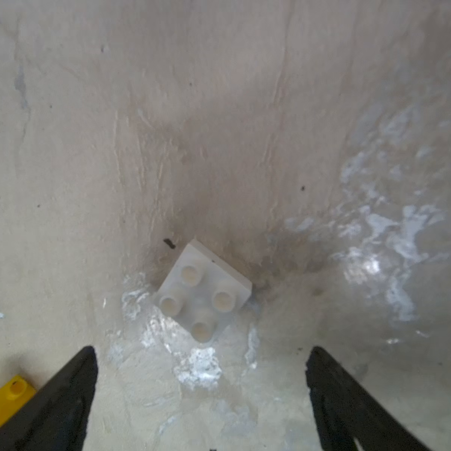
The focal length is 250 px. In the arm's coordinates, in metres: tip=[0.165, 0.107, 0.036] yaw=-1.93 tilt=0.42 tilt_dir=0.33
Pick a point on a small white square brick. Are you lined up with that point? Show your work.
Small white square brick: at (204, 290)
Spot straight below the gripper: (207, 348)
Offset right in the image ≈ -0.002 m
Offset up in the image ≈ 0.024 m
Image right, in the arm's axes = (cos(yaw), sin(yaw)) = (cos(-1.93), sin(-1.93)) = (-0.352, -0.936)
Image up, in the arm's axes = (-sin(yaw), cos(yaw)) = (0.936, -0.352)
Move = offset right × image right + offset up × image up = -0.002 × (-0.352, -0.936) + 0.024 × (0.936, -0.352) = (0.023, -0.007) m
New position = tip + move = (0.165, 0.107) + (0.023, -0.007) = (0.188, 0.100) m
Distance to move = √(0.023² + (-0.007)²) = 0.024 m
Lined up (within 0.02 m)? 0.024 ≥ 0.02, so no
